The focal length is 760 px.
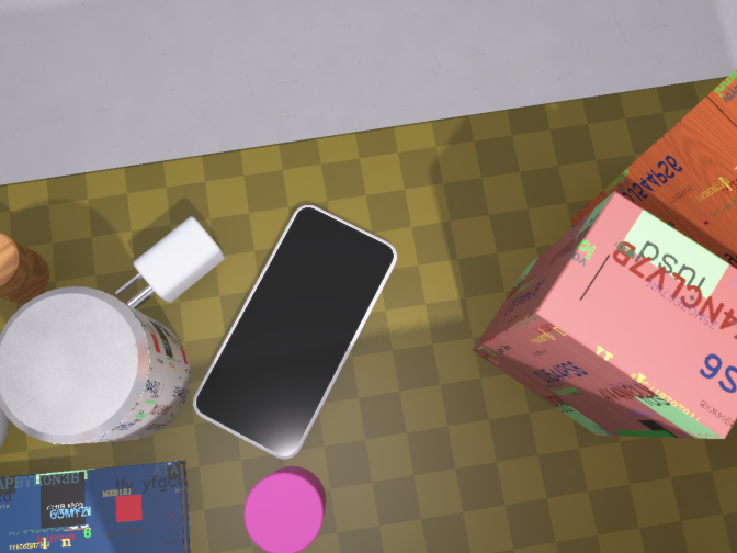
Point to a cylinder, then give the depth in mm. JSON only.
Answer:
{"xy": [3, 267], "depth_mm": 419}

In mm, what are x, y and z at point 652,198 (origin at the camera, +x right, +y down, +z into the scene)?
(143, -39, 390)

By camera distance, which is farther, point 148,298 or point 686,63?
point 686,63

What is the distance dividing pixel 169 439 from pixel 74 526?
2.74 inches

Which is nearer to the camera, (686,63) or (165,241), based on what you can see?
(165,241)

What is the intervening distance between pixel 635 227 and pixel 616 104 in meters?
0.21

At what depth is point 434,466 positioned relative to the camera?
1.492ft

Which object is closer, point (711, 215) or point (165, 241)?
point (711, 215)

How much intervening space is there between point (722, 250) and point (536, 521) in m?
0.19

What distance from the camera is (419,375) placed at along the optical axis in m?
0.47

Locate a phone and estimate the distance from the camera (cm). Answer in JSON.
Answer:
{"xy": [295, 331], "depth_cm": 45.9}

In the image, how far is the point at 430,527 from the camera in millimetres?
448

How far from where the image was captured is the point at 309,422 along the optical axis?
449 mm

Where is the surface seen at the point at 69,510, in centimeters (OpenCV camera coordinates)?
(-16.9, 13.3, 42.6)

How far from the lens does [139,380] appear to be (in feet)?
1.15

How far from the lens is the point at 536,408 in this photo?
464 millimetres

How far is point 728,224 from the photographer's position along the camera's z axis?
35.2cm

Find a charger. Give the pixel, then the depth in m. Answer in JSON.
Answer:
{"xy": [174, 263], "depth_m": 0.440}

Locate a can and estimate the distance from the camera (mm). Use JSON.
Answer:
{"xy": [88, 369], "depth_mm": 350}

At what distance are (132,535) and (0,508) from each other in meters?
0.08

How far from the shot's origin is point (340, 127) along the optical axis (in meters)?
1.36
